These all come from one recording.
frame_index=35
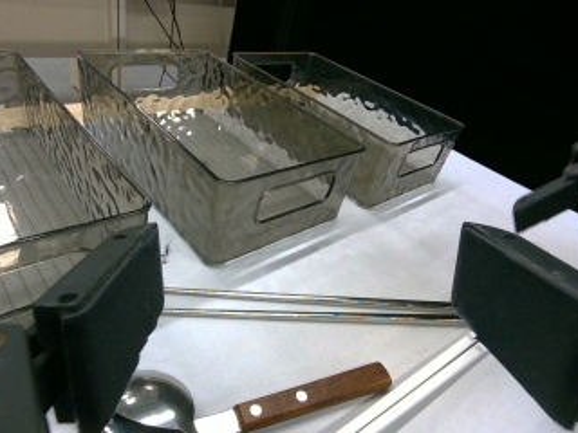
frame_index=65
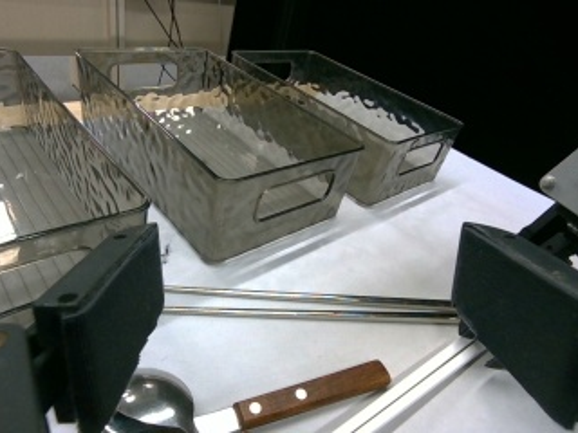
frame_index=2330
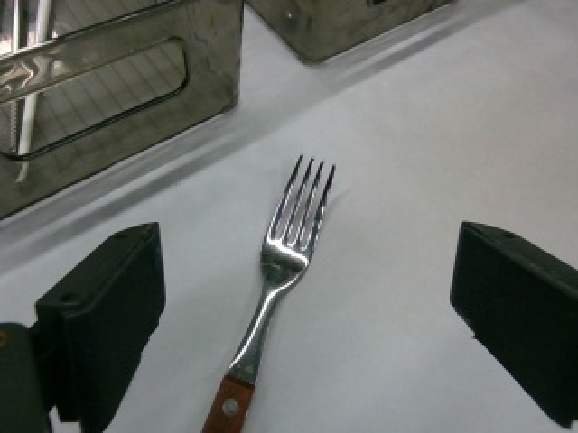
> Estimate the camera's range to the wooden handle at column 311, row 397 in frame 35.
21.4 cm
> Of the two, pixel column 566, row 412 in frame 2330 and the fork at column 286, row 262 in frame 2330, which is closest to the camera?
Pixel column 566, row 412 in frame 2330
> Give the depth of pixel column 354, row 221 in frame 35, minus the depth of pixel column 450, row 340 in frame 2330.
21.0 cm
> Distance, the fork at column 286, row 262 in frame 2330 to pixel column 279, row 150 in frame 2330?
6.5 cm
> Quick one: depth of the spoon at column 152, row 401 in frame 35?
19.1 cm
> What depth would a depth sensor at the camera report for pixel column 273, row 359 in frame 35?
24.0 cm
